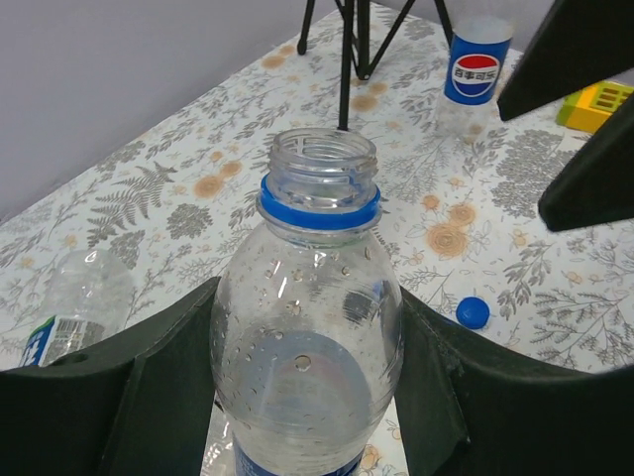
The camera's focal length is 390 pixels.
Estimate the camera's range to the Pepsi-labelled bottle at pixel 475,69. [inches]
16.6

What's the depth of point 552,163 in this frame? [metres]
0.477

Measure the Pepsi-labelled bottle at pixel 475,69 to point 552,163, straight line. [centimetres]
15.9

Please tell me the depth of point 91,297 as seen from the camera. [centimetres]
38.6

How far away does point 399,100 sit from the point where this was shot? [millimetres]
579

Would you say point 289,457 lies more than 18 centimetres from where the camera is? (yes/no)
No.

